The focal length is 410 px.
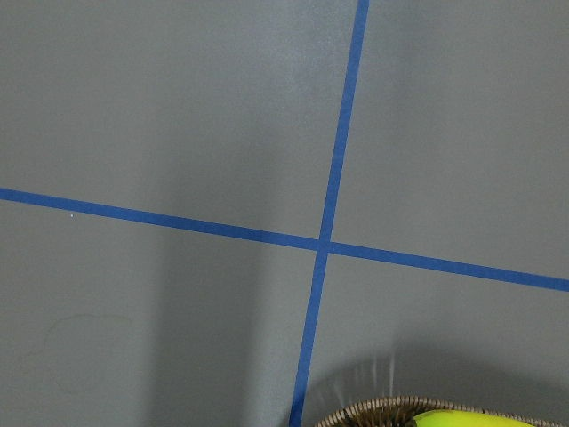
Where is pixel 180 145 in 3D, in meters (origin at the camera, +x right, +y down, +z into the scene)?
(-0.094, -0.060, 0.367)

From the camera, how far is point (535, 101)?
36.1 cm

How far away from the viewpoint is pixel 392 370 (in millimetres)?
350

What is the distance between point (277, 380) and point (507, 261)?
0.22 metres

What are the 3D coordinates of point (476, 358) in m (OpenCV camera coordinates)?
(0.163, 0.125, 0.349)

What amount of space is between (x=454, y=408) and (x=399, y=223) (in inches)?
6.16

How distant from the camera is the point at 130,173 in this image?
1.205 ft

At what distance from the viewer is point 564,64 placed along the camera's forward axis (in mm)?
361

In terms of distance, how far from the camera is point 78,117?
37.1 cm

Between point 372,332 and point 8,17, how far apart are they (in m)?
0.44

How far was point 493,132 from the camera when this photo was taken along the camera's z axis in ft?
1.18

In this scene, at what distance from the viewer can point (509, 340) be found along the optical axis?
0.35m

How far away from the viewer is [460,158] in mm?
360

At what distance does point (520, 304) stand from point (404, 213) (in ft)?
0.41

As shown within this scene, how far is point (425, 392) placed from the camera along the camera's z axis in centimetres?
34.7

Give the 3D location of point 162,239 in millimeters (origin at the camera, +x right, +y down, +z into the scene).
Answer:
(-109, 25, 364)

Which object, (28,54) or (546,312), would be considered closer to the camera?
(546,312)

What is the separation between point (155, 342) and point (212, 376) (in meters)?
0.06

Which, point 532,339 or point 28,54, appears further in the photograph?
point 28,54

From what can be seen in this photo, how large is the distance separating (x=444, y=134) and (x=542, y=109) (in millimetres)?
90
